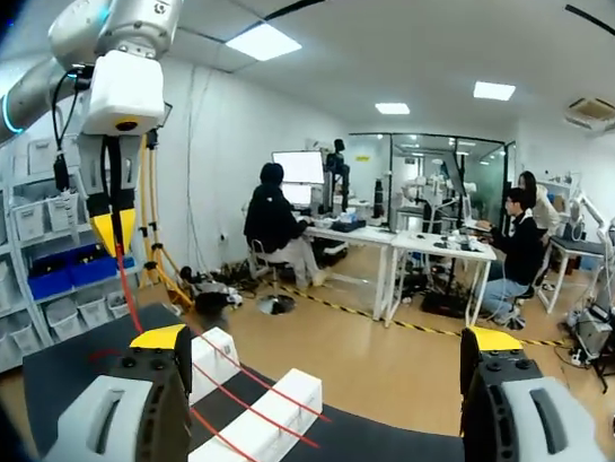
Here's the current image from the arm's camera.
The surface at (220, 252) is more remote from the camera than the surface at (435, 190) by 1.6 feet.
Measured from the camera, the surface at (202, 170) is 8.6 feet away.
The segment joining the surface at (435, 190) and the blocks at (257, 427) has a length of 9.4 feet.
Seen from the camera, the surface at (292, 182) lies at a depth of 8.6 feet.
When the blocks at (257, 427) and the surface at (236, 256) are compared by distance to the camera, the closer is the blocks at (257, 427).
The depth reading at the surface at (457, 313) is 5.8 feet.
